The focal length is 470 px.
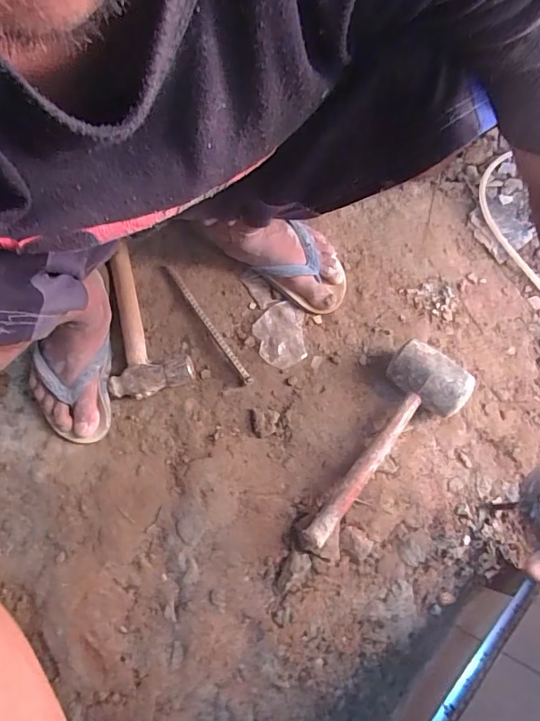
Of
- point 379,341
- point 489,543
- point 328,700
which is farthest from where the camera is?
point 379,341

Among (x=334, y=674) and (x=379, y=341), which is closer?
(x=334, y=674)

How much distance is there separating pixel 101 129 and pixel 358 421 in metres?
0.505

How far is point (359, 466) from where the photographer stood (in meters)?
0.579

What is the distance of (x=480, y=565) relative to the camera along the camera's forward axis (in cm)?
61.5

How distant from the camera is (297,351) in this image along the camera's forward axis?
26.48 inches

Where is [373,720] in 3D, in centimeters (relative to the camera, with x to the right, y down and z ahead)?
(12.1, 42.3, 55.4)

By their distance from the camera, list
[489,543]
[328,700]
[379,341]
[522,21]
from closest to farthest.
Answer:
[522,21] < [328,700] < [489,543] < [379,341]

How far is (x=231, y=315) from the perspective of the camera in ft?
2.257

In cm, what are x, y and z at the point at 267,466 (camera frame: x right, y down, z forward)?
(-0.3, 13.8, 61.5)

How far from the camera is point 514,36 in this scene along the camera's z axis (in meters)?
0.232

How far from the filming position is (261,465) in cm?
61.5

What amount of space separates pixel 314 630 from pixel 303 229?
1.710 ft

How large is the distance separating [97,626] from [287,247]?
0.536m

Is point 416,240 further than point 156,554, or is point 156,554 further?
point 416,240

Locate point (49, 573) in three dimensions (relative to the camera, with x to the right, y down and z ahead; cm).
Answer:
(-27.4, 26.4, 58.7)

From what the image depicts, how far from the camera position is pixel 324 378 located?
661 millimetres

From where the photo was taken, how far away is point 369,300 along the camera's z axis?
708 millimetres

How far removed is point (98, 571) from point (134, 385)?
0.761ft

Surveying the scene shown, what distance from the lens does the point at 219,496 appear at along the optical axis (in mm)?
597

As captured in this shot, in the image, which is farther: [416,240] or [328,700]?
[416,240]

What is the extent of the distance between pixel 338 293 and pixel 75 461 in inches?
16.95

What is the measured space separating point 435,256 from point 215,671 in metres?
0.643
